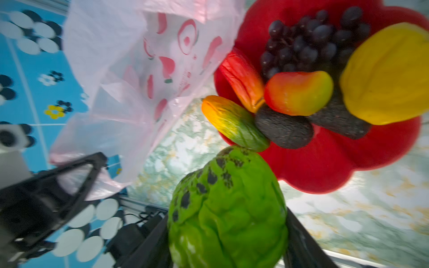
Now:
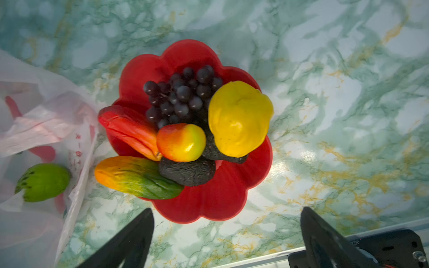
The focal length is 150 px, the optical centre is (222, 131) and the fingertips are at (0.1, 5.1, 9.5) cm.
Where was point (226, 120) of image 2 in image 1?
[383, 71]
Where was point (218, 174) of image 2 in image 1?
[310, 144]
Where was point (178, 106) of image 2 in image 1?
[307, 51]
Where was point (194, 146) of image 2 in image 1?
[320, 97]
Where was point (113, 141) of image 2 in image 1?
[218, 80]
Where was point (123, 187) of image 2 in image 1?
[221, 124]
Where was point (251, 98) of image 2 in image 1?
out of view
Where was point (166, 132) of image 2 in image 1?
[284, 77]
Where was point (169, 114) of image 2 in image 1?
[283, 62]
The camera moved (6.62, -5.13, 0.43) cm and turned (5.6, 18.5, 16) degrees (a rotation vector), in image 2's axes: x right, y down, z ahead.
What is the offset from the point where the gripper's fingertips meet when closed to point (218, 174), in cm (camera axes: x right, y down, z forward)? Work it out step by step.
Same point in image 1: (310, 144)
Lens distortion: small
Corrected for the turn = (310, 144) rotated by (-5.6, -18.5, -16) degrees = (256, 141)
Parallax in x = 256 − 218 = 38 px
Pixels from centre = 256 − 222 = 34 px
Depth = (focal length × move right − pixels from centre × move ahead) ÷ parallax = (150 × 6.62 − 34 × 0.43) ÷ 38 = (993 − 14.62) ÷ 38 = 978.38 ÷ 38 = 25.7 cm
Right of the camera ≈ -0.6 cm
Down from the camera ≈ 6.9 cm
Offset = (right, down, depth) − fingertips = (-0.6, 6.9, 25.7) − (0.1, 5.1, 9.5) = (-0.7, 1.8, 16.2) cm
Is that point where the fingertips would close? no
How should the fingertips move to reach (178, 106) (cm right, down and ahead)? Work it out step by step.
Same point in image 1: (307, 51)
Lens distortion: small
Corrected for the turn = (307, 51) rotated by (-5.6, -18.5, -16) degrees = (230, 64)
Parallax in x = 230 − 178 = 52 px
Pixels from centre = 230 − 222 = 8 px
Depth = (focal length × move right − pixels from centre × move ahead) ÷ parallax = (150 × 6.62 − 8 × 0.43) ÷ 52 = (993 − 3.44) ÷ 52 = 989.56 ÷ 52 = 19.0 cm
Right of the camera ≈ -5.6 cm
Down from the camera ≈ -2.9 cm
Offset = (right, down, depth) − fingertips = (-5.6, -2.9, 19.0) − (0.1, 5.1, 9.5) = (-5.7, -8.0, 9.5) cm
Is that point where the fingertips would close? no
